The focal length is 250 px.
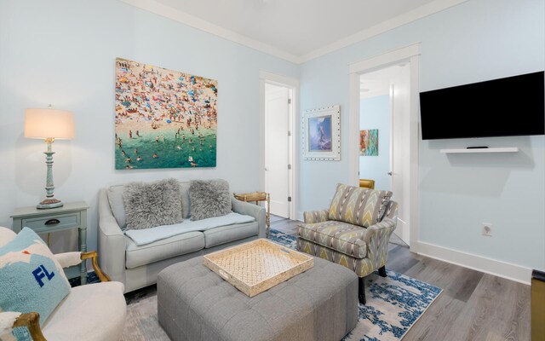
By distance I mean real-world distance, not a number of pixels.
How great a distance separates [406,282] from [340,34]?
3406 millimetres

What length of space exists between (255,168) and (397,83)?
8.57 feet

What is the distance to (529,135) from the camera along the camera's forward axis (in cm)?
237

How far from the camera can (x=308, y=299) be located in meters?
1.42

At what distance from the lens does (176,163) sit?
3.18 meters

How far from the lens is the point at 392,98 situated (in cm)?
415

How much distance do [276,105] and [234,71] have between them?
1459 millimetres

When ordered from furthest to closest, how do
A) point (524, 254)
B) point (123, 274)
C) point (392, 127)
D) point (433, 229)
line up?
point (392, 127)
point (433, 229)
point (524, 254)
point (123, 274)

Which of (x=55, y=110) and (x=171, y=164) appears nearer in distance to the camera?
(x=55, y=110)

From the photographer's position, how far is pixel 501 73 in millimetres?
2537

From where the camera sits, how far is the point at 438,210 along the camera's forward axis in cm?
300

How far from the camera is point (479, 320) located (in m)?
1.87

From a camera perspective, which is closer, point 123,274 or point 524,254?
point 123,274

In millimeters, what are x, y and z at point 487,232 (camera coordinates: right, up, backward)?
(2261, -649, -2666)

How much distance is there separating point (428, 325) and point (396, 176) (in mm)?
2586

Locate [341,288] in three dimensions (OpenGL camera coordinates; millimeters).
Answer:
(434, -746, -1604)

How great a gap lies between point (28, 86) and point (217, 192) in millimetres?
2023

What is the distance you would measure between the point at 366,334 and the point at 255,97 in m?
3.35

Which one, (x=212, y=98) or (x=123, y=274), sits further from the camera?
(x=212, y=98)

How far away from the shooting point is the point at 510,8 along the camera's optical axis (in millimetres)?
2484

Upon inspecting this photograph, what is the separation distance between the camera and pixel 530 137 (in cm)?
238

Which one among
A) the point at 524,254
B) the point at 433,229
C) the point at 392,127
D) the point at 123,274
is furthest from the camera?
the point at 392,127

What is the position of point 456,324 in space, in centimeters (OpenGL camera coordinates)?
(134, -111, -184)
